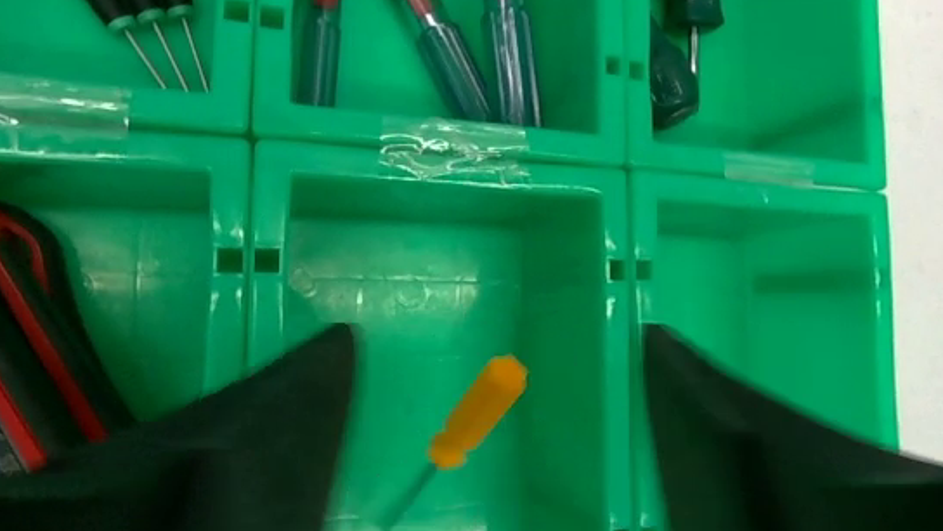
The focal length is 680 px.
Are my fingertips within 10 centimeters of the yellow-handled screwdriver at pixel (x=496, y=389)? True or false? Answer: True
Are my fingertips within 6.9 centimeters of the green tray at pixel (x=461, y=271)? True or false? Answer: False
